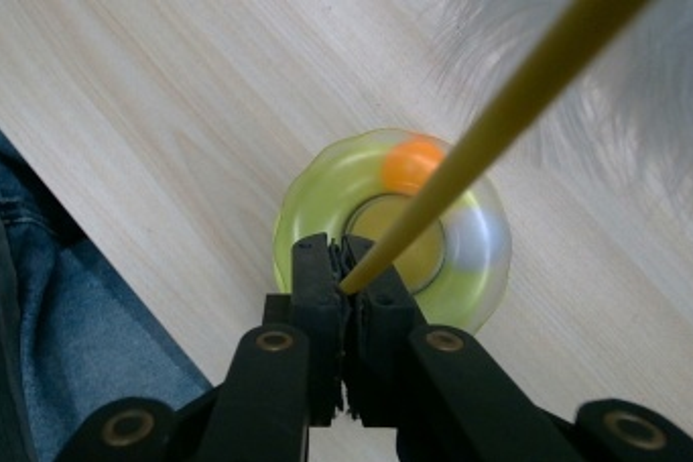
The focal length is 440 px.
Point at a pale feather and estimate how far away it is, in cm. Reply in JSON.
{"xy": [669, 112], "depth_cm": 21.1}
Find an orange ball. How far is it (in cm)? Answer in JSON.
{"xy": [415, 161], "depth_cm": 16.2}
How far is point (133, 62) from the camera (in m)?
0.218
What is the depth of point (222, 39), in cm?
21.7
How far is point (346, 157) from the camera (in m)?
0.163
